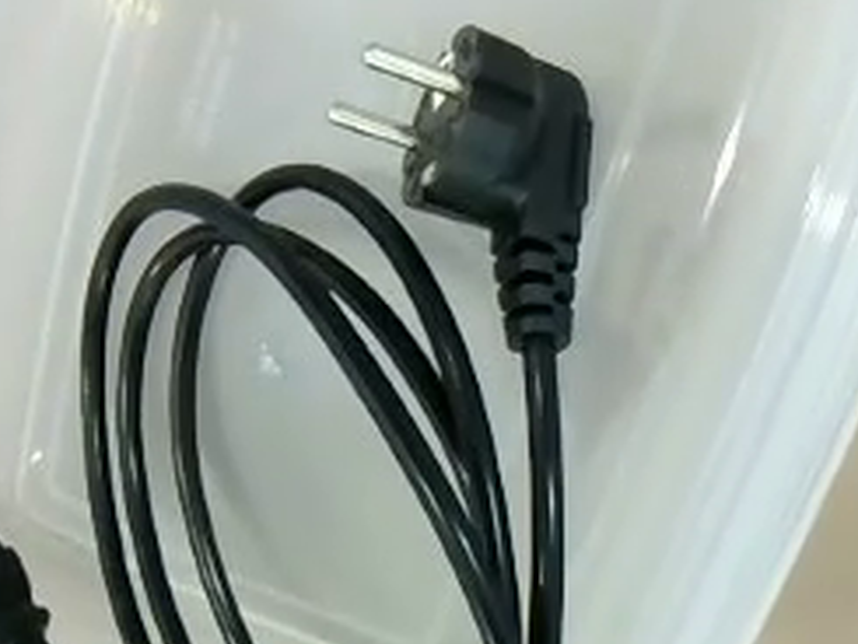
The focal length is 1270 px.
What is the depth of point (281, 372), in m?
0.29
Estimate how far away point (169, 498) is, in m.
0.31
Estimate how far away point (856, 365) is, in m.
0.17
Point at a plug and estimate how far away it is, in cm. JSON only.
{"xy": [495, 141], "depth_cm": 21.7}
